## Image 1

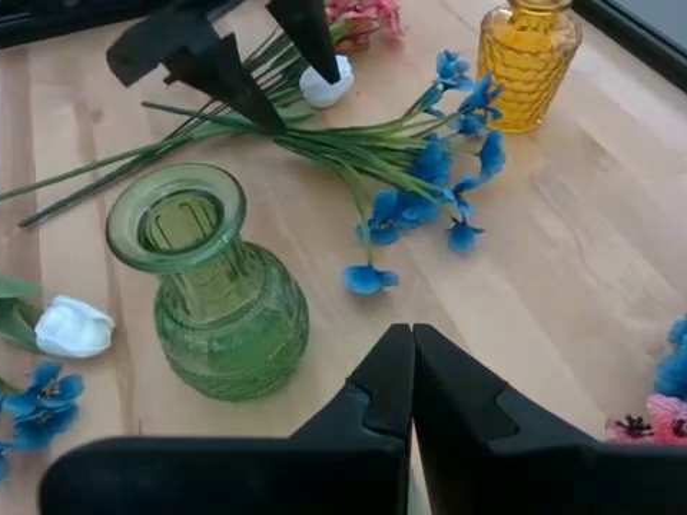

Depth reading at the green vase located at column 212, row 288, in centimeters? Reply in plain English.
The green vase located at column 212, row 288 has a depth from the camera of 18.7 centimetres.
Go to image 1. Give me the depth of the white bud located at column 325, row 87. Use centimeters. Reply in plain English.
From where the picture was taken, the white bud located at column 325, row 87 is about 38.8 centimetres away.
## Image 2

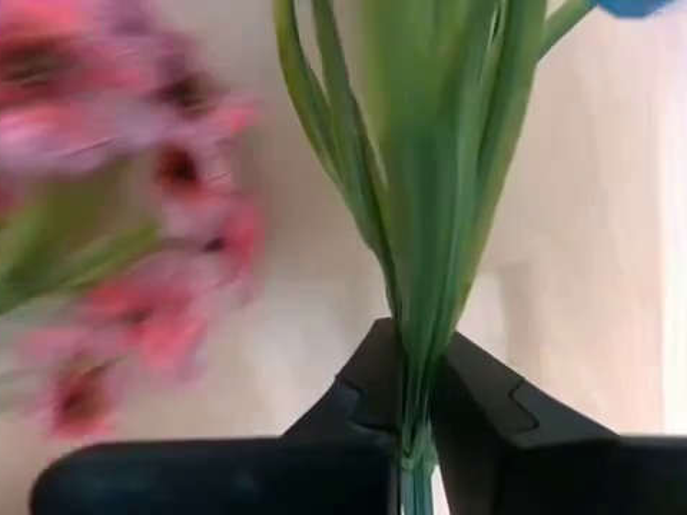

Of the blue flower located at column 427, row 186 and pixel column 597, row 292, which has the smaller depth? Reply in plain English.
Of the blue flower located at column 427, row 186 and pixel column 597, row 292, the lower depth value goes to the blue flower located at column 427, row 186.
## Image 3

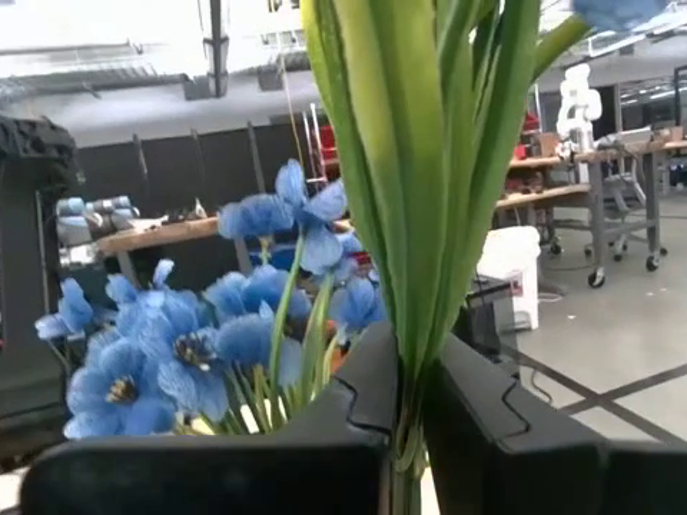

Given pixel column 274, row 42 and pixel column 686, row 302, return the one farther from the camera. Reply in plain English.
From the camera's viewpoint, the farther of pixel column 274, row 42 and pixel column 686, row 302 is pixel column 274, row 42.
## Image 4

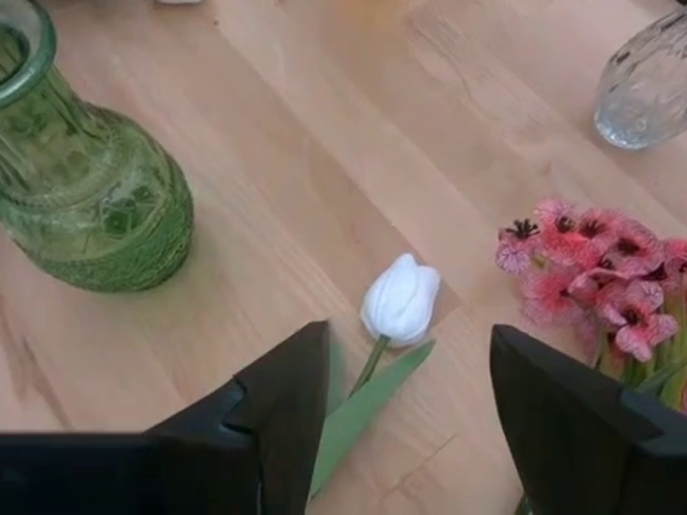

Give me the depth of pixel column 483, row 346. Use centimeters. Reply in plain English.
The z-distance from the camera to pixel column 483, row 346 is 23.5 centimetres.
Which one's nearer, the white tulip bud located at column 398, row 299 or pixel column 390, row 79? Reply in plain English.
Out of the white tulip bud located at column 398, row 299 and pixel column 390, row 79, closest to the camera is the white tulip bud located at column 398, row 299.
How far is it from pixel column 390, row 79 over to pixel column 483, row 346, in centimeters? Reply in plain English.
Going straight from pixel column 390, row 79 to pixel column 483, row 346 covers 18.6 centimetres.
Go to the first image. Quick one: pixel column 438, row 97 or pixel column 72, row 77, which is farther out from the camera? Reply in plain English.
Between pixel column 438, row 97 and pixel column 72, row 77, the one that lies farther from the camera is pixel column 72, row 77.
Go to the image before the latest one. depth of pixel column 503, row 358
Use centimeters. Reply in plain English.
Pixel column 503, row 358 lies at roughly 224.2 centimetres from the camera.
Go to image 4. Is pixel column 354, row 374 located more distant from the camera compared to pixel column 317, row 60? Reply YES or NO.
NO
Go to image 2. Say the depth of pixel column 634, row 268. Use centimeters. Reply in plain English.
The distance between the camera and pixel column 634, row 268 comes out to 15.7 centimetres.
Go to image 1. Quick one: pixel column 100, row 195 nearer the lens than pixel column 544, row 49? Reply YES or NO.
NO
